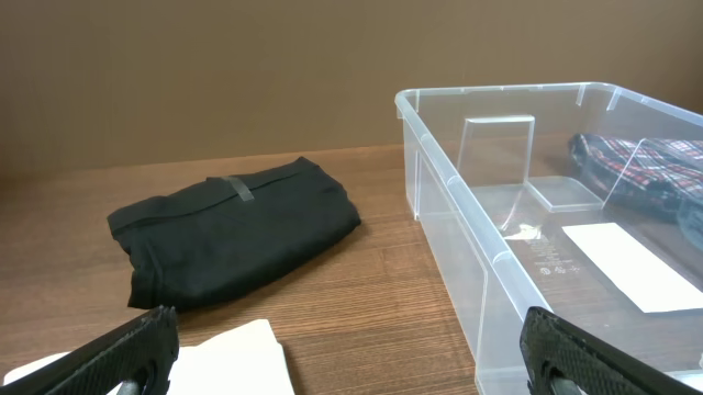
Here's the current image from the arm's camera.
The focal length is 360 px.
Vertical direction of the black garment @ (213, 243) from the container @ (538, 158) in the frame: down
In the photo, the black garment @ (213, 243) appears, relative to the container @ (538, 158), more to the left.
